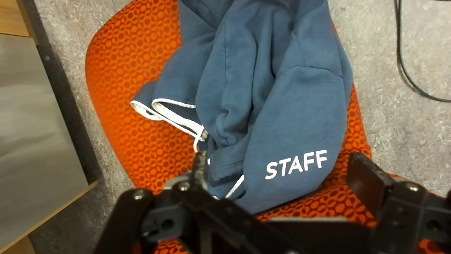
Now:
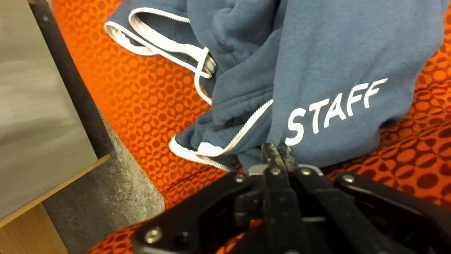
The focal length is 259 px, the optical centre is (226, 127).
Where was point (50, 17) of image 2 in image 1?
[52, 57]
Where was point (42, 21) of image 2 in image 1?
[45, 60]
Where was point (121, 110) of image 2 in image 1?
[135, 159]
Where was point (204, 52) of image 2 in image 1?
[202, 127]
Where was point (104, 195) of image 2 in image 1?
[89, 219]
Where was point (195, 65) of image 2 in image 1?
[195, 133]
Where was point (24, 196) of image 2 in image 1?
[26, 222]
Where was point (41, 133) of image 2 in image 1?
[42, 164]
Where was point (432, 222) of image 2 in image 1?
on the gripper
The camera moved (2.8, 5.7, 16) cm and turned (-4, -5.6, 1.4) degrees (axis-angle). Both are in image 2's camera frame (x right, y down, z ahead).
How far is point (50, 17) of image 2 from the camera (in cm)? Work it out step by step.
Match in image 1: (52, 57)
Lens distortion: small
With the camera's turn undone = (52, 57) rotated by (4, 5.6, -1.4) degrees = (82, 46)
Disparity in x = 82 − 50 = 32 px
Pixels from centre = 82 − 226 = -144 px
Depth = (focal length × move right − pixels from centre × move ahead) / disparity = (259 × 2.8 − (-144) × 16) / 32 = (725.2 − (-2304)) / 32 = 3029.2 / 32 = 94.7 cm
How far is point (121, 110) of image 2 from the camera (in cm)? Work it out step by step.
Match in image 1: (135, 159)
Lens distortion: small
With the camera's turn undone = (135, 159) rotated by (4, 5.6, -1.4) degrees = (164, 142)
Disparity in x = 164 − 121 = 43 px
Pixels from centre = 164 − 226 = -62 px
Depth = (focal length × move right − pixels from centre × move ahead) / disparity = (259 × 2.8 − (-62) × 16) / 43 = (725.2 − (-992)) / 43 = 1717.2 / 43 = 39.9 cm
